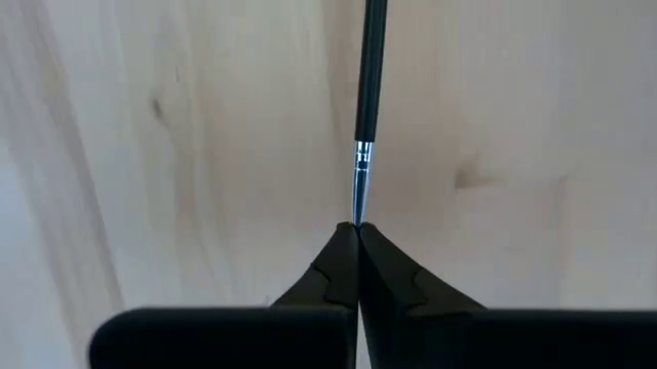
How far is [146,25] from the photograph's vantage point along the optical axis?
0.116 m

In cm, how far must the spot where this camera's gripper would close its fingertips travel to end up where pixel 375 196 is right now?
2.9

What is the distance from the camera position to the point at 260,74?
0.399 ft

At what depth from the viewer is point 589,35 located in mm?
127

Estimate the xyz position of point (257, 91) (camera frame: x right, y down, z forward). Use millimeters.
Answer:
(-25, -33, 123)

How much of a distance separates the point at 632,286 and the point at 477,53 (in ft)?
0.423

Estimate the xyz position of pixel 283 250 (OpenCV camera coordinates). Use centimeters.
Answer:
(-1.7, 2.8, 13.5)

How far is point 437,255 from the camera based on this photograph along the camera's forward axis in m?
0.140

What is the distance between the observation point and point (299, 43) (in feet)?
0.395

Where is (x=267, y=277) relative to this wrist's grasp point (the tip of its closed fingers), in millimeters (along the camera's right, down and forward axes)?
(-35, 20, 28)

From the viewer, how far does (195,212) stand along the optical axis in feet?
0.425

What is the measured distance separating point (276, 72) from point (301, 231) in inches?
2.42

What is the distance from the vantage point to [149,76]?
0.119 m

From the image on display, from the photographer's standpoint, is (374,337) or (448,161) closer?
(374,337)

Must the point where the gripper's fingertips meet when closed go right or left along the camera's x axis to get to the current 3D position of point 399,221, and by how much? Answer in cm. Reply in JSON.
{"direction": "right", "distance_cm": 1.9}

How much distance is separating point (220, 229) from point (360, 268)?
0.069 metres

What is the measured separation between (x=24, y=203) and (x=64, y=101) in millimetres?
42

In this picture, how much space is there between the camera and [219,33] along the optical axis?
0.118 m

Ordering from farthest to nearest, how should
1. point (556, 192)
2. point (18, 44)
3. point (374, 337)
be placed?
point (556, 192)
point (18, 44)
point (374, 337)

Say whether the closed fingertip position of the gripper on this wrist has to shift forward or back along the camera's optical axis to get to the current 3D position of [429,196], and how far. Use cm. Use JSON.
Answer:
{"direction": "forward", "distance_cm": 2.6}

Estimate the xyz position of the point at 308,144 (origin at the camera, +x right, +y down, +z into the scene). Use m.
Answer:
(-0.007, -0.015, 0.128)

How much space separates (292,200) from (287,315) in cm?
9.7

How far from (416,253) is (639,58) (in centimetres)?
11.7

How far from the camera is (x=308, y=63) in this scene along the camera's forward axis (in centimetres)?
12.2

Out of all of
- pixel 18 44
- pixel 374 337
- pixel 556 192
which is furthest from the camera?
pixel 556 192

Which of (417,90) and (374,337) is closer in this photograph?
(374,337)

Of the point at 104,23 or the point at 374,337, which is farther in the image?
the point at 104,23
